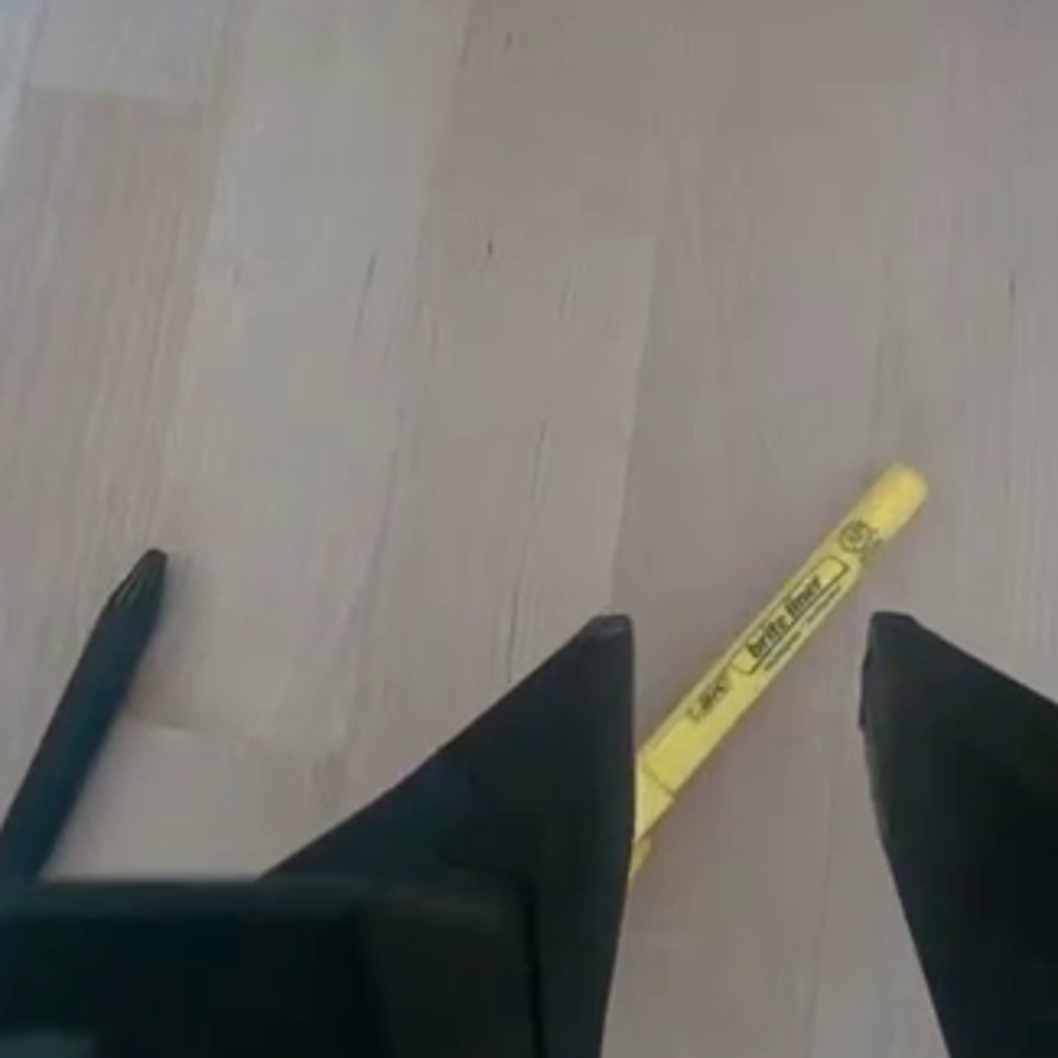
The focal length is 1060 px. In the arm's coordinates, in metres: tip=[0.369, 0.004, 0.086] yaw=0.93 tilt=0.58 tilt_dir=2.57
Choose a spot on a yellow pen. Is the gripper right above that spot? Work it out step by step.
Yellow pen: at (769, 636)
Where the gripper would land: (730, 717)
Offset right in the image ≈ 0.007 m
Offset up in the image ≈ 0.015 m
Image right, in the arm's axes = (cos(yaw), sin(yaw)) = (cos(0.93), sin(0.93)) = (0.598, 0.802)
Image up, in the arm's axes = (-sin(yaw), cos(yaw)) = (-0.802, 0.598)
Move = offset right × image right + offset up × image up = 0.007 × (0.598, 0.802) + 0.015 × (-0.802, 0.598) = (-0.008, 0.015) m
Goal = tip + move = (0.369, 0.004) + (-0.008, 0.015) = (0.361, 0.019) m
Distance to move = √((-0.008)² + 0.015²) = 0.017 m
Lined up (within 0.02 m)? 0.017 < 0.02, so yes
